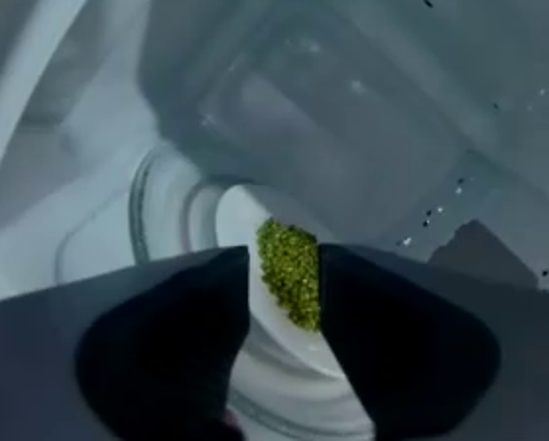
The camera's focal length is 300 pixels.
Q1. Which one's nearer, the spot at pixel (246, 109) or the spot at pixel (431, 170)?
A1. the spot at pixel (246, 109)

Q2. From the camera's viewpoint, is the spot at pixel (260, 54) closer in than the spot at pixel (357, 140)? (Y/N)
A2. Y

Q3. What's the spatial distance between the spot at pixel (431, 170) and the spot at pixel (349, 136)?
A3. approximately 11.2 cm

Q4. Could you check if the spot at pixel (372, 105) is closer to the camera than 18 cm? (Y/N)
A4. N

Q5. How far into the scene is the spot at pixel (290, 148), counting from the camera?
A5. approximately 28.7 cm

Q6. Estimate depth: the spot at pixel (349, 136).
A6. approximately 28.6 cm

